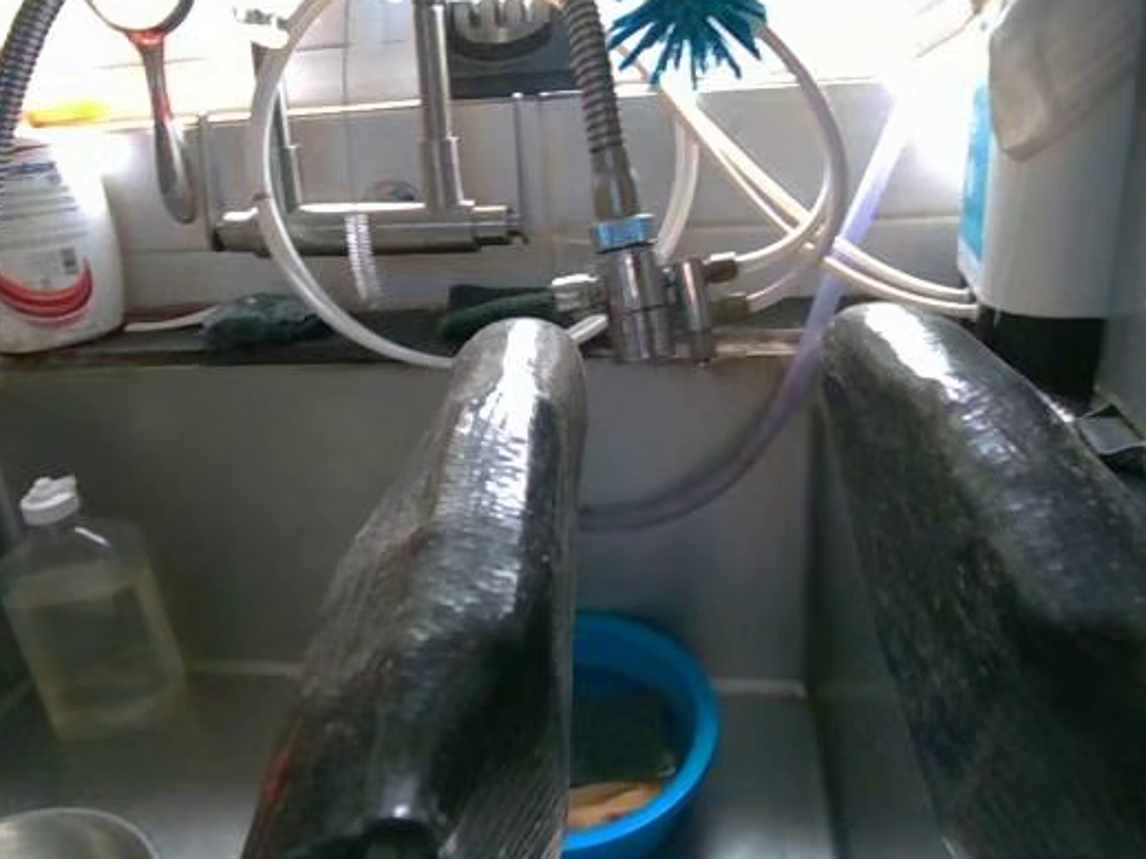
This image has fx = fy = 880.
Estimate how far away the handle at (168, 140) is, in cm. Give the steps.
Physical size: about 12.0 cm
Opposite edges: (147, 31), (184, 221)
Apparent size = sqrt((184 - 147)^2 + (221 - 31)^2) = 194 px
Depth = focal length * physical size / apparent size = 880 * 12.0 / 194 = 54.4 cm
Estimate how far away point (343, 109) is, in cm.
53.6
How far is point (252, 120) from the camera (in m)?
0.488
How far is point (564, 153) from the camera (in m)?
0.508
